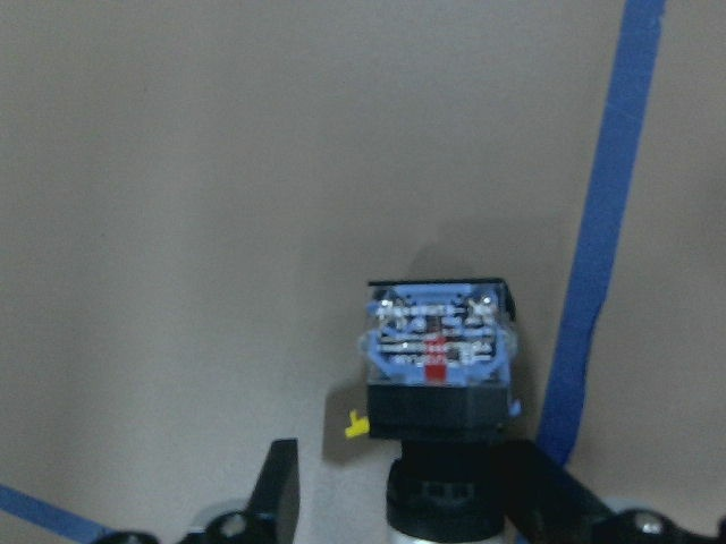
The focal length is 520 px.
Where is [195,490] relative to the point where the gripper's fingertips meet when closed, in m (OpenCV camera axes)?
(-0.070, 0.016, 0.019)

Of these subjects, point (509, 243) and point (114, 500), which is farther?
point (114, 500)

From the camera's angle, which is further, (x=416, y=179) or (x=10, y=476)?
(x=10, y=476)

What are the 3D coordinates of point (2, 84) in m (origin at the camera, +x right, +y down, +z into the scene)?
(-0.139, -0.070, 0.197)

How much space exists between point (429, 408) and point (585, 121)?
0.282ft

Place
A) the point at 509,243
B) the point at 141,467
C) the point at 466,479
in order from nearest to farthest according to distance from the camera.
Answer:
the point at 466,479
the point at 509,243
the point at 141,467

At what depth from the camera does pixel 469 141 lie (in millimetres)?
149

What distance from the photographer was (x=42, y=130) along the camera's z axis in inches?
7.58

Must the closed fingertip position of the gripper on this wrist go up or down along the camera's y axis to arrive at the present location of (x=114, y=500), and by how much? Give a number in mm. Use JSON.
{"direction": "down", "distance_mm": 24}

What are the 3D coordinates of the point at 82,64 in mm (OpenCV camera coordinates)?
(-103, -73, 186)

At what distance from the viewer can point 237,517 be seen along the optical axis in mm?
109

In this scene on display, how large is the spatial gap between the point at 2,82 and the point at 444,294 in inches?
7.46

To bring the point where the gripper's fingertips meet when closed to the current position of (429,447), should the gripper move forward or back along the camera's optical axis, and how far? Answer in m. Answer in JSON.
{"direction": "back", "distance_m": 0.033}

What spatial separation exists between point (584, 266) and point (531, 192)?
0.03 m

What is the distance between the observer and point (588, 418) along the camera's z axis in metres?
0.14

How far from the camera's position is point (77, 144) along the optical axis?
188mm

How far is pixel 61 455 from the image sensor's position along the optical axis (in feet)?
0.64

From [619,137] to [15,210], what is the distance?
209mm

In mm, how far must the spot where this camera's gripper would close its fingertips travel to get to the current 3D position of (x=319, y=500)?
30

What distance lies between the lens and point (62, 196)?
0.19 meters

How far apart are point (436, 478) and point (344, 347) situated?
5.1 centimetres

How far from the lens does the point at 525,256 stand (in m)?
0.14

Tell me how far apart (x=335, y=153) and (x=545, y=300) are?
0.07 metres

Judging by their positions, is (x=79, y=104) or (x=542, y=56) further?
(x=79, y=104)

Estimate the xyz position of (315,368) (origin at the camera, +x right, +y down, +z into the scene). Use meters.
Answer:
(-0.017, 0.031, 0.163)

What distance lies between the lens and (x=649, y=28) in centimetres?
13.6

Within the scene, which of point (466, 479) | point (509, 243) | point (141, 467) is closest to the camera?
point (466, 479)
